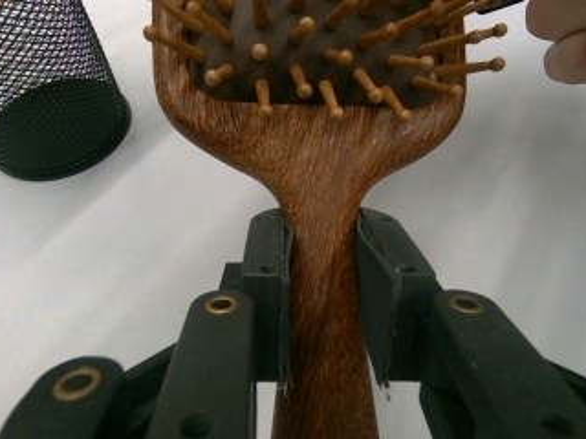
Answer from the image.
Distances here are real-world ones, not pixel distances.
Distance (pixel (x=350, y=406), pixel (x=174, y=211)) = 15 cm.
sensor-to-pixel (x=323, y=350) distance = 8 cm.
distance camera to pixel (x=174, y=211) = 20 cm.
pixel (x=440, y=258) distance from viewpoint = 18 cm.
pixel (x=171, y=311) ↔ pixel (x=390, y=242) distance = 12 cm.
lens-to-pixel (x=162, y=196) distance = 21 cm.
